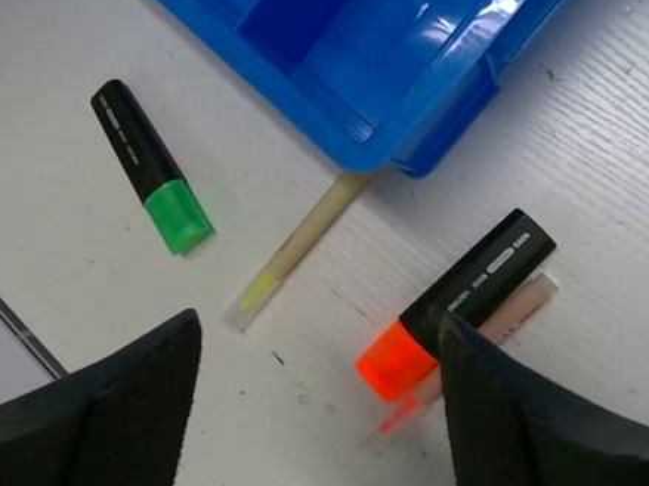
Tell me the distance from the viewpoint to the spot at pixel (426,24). approximately 0.265 m
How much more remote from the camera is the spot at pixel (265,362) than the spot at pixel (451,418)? approximately 0.174 m
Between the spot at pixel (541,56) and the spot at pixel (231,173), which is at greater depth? the spot at pixel (231,173)
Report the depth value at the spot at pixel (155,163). approximately 0.314 m
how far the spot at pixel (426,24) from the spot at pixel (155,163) approximately 0.156 m
